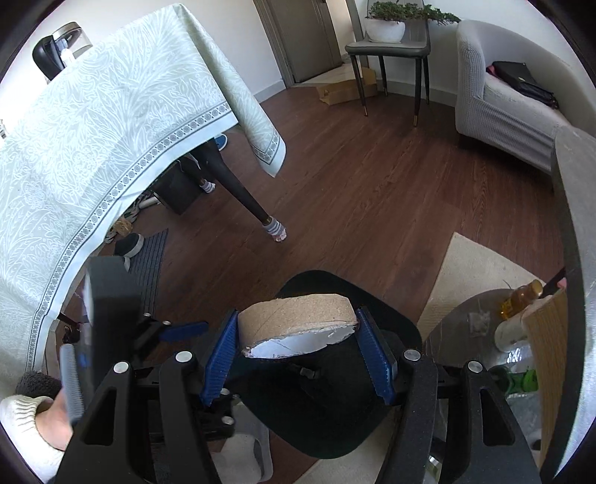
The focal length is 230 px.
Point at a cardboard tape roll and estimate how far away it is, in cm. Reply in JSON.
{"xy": [294, 315], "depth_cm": 9.8}
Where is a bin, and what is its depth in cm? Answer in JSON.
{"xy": [395, 324], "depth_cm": 28.2}
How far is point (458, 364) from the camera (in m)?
0.308
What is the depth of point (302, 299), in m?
0.103
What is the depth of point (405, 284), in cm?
56.0
